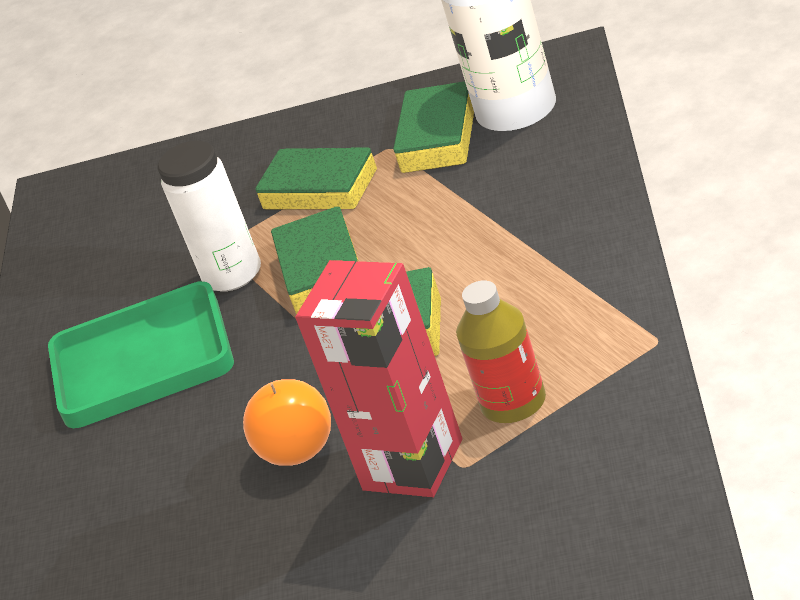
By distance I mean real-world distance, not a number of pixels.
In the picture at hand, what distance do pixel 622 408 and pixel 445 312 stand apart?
0.785 feet

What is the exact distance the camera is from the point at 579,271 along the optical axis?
1911 millimetres

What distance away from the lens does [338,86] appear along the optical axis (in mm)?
3483

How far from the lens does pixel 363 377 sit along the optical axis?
1.653m

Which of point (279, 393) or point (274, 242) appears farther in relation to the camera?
point (274, 242)

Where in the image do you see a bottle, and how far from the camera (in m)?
(499, 356), 1.725 m

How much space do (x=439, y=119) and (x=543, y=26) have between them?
4.535ft

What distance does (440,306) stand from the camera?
192.1cm

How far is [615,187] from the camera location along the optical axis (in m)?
1.998

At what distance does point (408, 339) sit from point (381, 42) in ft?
6.411

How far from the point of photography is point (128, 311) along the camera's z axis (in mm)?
2026

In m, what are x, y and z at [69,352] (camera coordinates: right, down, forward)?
(-0.330, 0.052, 2.024)

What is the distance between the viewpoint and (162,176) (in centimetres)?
195.9

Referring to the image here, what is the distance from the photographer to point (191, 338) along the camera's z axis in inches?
78.24

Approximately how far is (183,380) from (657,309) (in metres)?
0.454

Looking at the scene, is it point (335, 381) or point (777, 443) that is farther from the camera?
point (777, 443)

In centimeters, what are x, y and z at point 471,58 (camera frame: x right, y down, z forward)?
(7.3, -24.8, 208.0)
